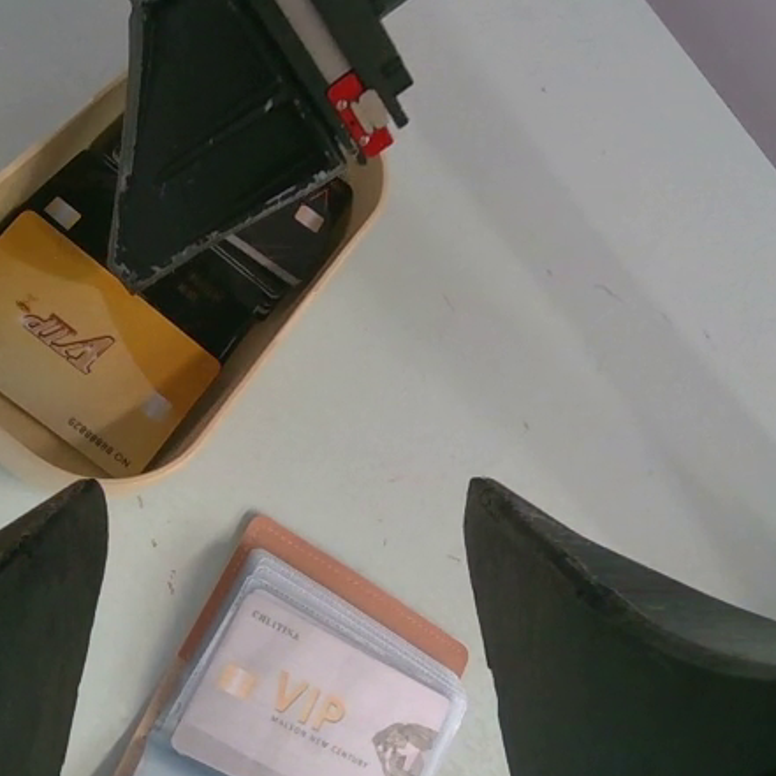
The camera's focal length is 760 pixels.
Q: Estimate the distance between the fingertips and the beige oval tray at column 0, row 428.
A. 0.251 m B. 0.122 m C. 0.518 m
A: B.
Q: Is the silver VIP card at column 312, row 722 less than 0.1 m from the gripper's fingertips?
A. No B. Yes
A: A.
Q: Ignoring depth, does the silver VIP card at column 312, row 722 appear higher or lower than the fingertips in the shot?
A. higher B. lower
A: B.
